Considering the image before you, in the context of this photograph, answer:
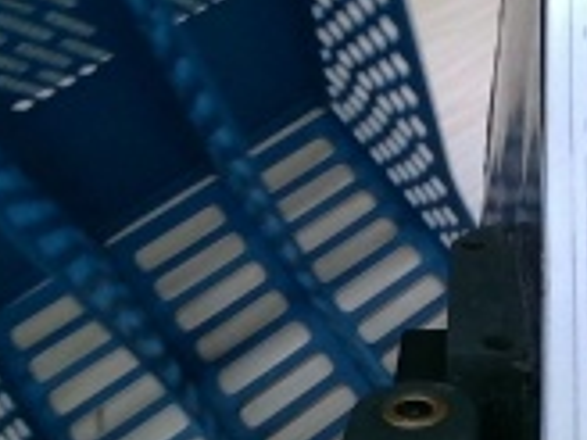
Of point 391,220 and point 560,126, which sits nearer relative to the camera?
point 560,126

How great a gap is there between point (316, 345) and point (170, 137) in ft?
0.485

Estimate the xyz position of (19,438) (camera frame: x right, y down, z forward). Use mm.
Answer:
(-137, 114, 439)

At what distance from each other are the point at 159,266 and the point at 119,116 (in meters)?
0.108

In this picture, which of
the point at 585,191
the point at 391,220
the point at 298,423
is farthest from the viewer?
the point at 391,220

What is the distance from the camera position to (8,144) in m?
0.417

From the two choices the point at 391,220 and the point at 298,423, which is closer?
the point at 298,423

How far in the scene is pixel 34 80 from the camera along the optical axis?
1.289 feet

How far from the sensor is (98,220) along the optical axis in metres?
0.507

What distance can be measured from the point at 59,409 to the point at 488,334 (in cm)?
43.9

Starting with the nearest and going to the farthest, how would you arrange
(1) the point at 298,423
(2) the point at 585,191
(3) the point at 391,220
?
(2) the point at 585,191 < (1) the point at 298,423 < (3) the point at 391,220

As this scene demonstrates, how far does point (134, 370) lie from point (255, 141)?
16.3 centimetres

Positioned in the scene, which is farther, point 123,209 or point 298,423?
point 123,209

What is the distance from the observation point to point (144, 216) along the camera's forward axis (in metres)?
0.526

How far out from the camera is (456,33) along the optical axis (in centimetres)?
54.8

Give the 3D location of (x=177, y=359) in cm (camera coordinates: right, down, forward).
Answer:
(-6.3, 8.1, 47.0)

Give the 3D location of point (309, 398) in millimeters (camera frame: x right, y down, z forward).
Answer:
(11, 104, 459)

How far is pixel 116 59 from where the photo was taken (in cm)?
40.8

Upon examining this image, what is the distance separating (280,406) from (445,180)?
16.7 cm

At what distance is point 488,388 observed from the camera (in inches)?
3.09

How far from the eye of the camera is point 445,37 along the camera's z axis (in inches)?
21.55

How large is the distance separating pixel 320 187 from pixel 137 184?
0.109 m

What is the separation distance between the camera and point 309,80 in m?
0.510
